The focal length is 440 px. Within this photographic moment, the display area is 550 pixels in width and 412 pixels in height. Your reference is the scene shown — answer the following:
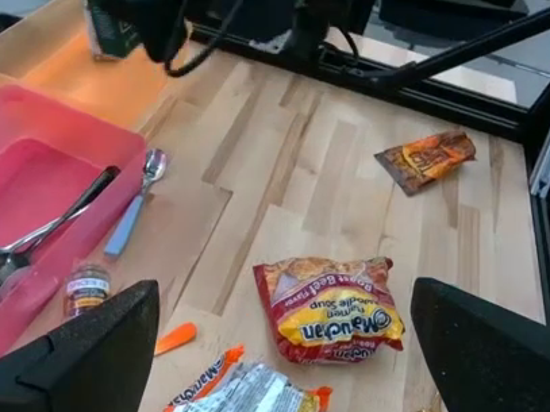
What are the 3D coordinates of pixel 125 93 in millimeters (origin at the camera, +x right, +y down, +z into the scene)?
(-203, -151, 582)

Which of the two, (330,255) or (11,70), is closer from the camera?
(330,255)

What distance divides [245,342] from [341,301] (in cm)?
9.4

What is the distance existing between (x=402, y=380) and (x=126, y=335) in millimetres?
374

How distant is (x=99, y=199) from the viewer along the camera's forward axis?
39.4 cm

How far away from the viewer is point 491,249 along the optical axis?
528mm

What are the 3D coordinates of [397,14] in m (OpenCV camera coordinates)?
(0.466, -0.730, 1.717)

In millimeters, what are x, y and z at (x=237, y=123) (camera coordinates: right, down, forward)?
(-52, -111, 595)

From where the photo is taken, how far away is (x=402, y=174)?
578mm

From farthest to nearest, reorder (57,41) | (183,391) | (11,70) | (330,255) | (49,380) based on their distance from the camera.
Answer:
1. (57,41)
2. (11,70)
3. (330,255)
4. (183,391)
5. (49,380)

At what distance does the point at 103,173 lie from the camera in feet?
1.573

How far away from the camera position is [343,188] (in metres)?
0.551

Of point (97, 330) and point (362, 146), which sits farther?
point (362, 146)

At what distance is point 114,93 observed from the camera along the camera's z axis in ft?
1.930

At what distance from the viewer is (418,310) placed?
105mm

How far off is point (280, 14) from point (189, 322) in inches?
10.67

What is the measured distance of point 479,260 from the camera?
513 millimetres

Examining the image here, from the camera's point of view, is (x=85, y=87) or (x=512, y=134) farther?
(x=512, y=134)

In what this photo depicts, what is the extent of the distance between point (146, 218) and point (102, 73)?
0.271 metres

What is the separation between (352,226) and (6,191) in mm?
385

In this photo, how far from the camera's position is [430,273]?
48.7cm

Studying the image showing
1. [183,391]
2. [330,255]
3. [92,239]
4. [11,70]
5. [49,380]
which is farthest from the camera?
[11,70]

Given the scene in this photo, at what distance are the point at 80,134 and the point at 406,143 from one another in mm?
414
